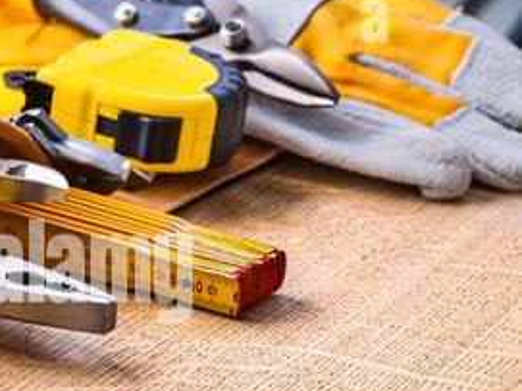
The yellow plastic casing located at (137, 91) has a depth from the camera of 93.4 centimetres.
